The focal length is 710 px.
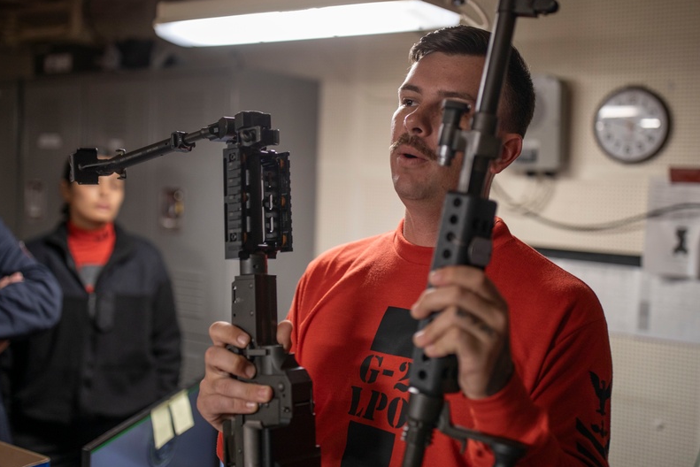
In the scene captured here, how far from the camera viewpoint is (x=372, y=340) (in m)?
1.35

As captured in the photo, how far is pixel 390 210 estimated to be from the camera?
11.6 feet

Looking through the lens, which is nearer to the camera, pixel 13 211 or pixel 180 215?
pixel 180 215

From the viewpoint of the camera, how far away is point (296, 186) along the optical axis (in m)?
3.67

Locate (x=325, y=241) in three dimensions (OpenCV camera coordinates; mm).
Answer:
(-132, 44, 3829)

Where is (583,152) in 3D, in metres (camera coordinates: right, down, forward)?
(0.98, -0.34, 2.96)

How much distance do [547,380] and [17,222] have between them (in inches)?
160

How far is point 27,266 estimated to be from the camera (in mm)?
2648

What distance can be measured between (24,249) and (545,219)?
6.99 feet

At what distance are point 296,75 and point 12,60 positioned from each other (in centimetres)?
285

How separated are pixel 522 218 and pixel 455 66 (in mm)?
1914

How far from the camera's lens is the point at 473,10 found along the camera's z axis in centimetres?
206

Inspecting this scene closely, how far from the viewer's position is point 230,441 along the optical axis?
1.18 m

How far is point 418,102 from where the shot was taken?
1347 millimetres

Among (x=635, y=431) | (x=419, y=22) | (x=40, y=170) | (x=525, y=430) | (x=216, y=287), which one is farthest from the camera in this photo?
(x=40, y=170)

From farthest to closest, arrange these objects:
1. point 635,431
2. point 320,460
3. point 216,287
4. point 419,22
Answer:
point 216,287 > point 635,431 > point 419,22 > point 320,460

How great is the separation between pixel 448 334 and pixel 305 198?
9.64 ft

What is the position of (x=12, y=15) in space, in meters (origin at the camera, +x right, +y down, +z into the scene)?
(-2.19, -1.42, 4.68)

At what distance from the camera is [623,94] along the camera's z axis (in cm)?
282

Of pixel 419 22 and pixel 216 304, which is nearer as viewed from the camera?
pixel 419 22

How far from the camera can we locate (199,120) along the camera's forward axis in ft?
11.6

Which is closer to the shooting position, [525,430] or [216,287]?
[525,430]

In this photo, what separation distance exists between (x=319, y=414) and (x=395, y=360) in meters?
0.19
